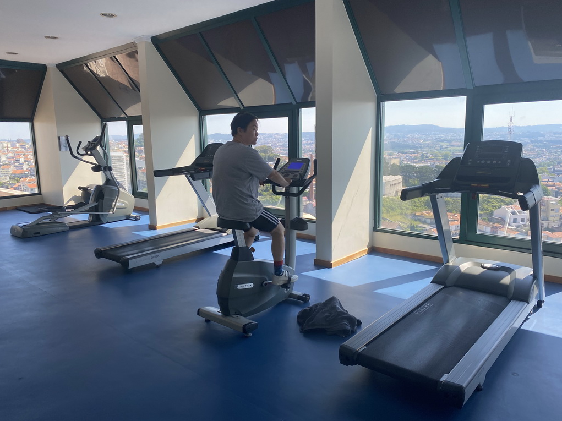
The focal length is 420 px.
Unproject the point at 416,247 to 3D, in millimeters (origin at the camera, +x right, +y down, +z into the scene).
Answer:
(1624, 449, 5058)

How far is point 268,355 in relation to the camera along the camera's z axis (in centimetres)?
289

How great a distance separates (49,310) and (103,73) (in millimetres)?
5537

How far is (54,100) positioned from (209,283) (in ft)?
21.2

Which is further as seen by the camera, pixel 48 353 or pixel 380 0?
pixel 380 0

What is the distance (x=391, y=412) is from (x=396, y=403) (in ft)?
0.30

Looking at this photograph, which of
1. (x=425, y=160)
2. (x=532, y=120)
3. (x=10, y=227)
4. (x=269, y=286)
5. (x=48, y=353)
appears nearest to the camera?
(x=48, y=353)

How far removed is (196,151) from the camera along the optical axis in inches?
292

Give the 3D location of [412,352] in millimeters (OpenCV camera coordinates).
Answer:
(786, 848, 2520)

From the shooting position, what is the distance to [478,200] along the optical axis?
465 cm

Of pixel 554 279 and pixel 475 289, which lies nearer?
pixel 475 289

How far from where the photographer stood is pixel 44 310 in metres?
3.71

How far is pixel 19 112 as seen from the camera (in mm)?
9104

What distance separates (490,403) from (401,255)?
2.92 metres

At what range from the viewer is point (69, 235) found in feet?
21.7

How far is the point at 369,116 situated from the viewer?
5147mm

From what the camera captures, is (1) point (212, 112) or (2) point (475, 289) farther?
(1) point (212, 112)

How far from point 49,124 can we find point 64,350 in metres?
7.27

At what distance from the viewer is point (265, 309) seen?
3591 millimetres

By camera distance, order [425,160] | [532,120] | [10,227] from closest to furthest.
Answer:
[532,120]
[425,160]
[10,227]

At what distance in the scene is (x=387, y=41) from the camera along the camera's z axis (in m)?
4.58

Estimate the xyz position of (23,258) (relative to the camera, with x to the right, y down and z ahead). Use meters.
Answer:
(-3.25, 0.61, 5.33)

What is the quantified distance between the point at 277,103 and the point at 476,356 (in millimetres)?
4617
